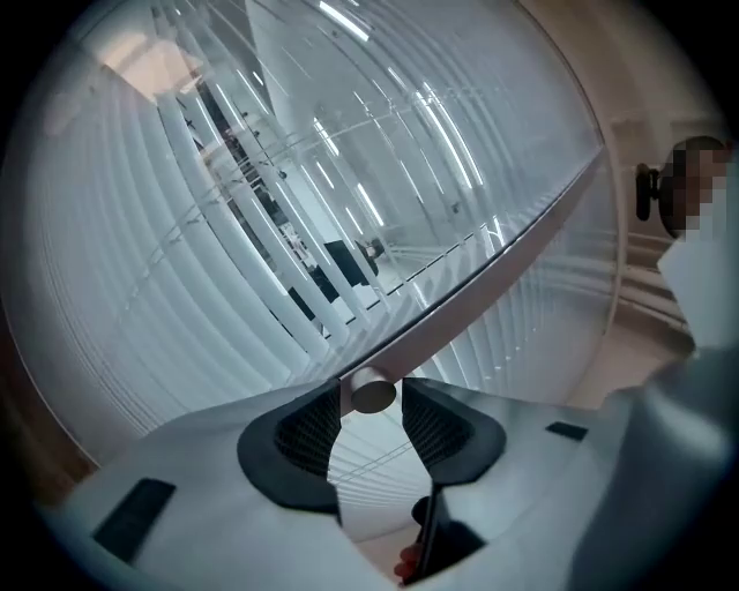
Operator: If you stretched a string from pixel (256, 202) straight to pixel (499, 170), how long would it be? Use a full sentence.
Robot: A straight line from pixel (256, 202) to pixel (499, 170) would be 25.1 cm long.
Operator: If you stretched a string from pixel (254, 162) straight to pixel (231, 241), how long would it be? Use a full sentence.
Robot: A straight line from pixel (254, 162) to pixel (231, 241) would be 6.7 cm long.
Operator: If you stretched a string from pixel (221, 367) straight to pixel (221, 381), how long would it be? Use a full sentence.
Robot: A straight line from pixel (221, 367) to pixel (221, 381) would be 1.4 cm long.
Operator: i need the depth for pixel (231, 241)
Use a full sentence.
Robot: The picture puts pixel (231, 241) at a depth of 11.8 cm.
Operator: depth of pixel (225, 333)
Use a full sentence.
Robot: Judging by eye, pixel (225, 333) is 11.9 cm from the camera.
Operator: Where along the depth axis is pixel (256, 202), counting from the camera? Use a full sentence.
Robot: Relative to the camera, pixel (256, 202) sits at a depth of 11.1 cm.
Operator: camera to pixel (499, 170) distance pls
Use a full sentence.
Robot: In camera coordinates, pixel (499, 170) has a depth of 14.9 cm.
